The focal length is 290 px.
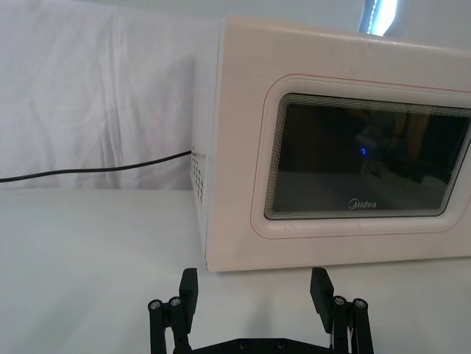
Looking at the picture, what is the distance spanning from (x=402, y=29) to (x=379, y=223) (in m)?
0.72

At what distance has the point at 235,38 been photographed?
219 mm

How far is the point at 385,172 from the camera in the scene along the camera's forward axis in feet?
1.01

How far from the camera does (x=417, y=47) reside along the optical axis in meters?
0.25

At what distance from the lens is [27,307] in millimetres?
263

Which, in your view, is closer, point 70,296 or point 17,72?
point 70,296

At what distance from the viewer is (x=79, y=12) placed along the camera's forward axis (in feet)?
1.55

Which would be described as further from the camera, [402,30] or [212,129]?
[402,30]

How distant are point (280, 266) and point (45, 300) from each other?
231mm

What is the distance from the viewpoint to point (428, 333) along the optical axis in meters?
0.27

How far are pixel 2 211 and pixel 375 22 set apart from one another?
0.93 meters

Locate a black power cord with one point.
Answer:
[96, 170]

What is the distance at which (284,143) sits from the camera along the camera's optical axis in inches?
10.51

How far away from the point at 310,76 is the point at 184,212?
287 mm

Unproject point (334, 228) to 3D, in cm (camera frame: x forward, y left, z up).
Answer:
(31.2, -10.3, -5.4)

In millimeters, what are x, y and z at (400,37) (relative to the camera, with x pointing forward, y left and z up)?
(804, -453, 389)

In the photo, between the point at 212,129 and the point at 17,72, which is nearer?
the point at 212,129

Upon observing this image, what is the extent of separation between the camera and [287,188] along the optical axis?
0.942 feet
